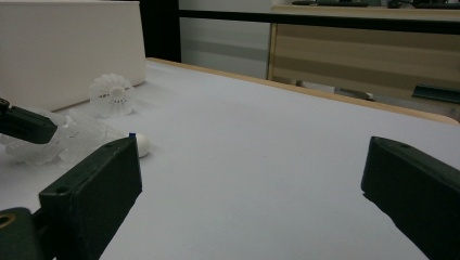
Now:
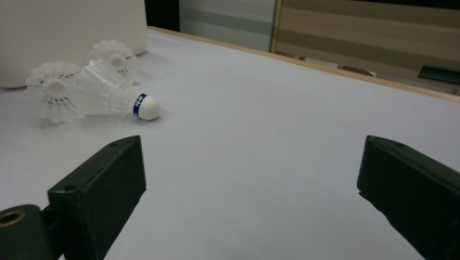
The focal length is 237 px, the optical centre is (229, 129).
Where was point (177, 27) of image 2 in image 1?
[178, 57]
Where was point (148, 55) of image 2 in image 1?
[146, 85]
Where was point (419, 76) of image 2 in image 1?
[413, 96]
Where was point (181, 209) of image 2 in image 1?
[168, 228]
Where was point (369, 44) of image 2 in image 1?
[362, 67]
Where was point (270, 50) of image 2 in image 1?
[267, 76]
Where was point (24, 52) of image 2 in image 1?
[32, 87]
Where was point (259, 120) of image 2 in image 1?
[247, 143]
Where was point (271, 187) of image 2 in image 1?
[254, 206]
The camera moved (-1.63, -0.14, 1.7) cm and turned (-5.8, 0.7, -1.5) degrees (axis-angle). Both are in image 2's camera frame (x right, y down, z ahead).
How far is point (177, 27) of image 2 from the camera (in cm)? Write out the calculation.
Same point in image 1: (178, 57)
Lens distortion: small
Without the rotation = (178, 57) rotated by (5.8, -0.7, 1.5) degrees = (175, 28)
Parallax in x = 175 − 177 = -2 px, too small to triangulate
Depth by eye ≈ 153.8 cm
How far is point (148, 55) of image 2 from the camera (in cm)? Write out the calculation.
Same point in image 1: (146, 85)
Lens distortion: small
Without the rotation = (146, 85) rotated by (5.8, -0.7, 1.5) degrees = (142, 57)
Parallax in x = 142 − 148 = -6 px, too small to triangulate
Depth by eye ≈ 43.4 cm
